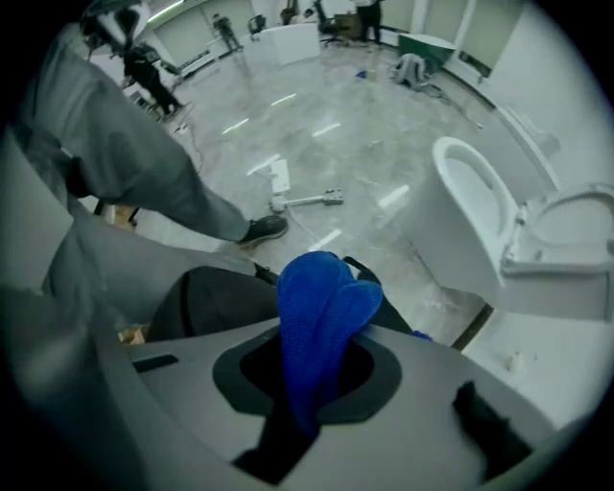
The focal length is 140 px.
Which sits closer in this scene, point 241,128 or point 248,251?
point 248,251

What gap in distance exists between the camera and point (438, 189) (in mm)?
323

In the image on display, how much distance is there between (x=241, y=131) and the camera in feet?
3.015

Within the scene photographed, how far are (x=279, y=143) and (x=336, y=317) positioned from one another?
3.564ft

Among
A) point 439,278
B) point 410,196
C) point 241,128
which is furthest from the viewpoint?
point 241,128

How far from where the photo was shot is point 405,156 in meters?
0.735

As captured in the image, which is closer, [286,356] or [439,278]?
[286,356]

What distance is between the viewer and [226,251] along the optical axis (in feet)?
2.428

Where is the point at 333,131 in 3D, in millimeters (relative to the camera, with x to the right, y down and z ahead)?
(151, -777, 820)

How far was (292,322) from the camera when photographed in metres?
0.073

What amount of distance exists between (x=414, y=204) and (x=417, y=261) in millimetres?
293

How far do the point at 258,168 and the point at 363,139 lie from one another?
70.2 centimetres

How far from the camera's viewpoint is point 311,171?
2.519 feet

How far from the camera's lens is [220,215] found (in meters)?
0.430

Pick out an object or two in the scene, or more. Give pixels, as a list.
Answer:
- backpack [206, 298]
- folded blue cloth [321, 312]

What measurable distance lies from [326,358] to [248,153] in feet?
3.741

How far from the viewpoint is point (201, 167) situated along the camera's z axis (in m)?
0.895

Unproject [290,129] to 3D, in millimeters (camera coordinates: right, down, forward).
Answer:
(-149, -833, 860)
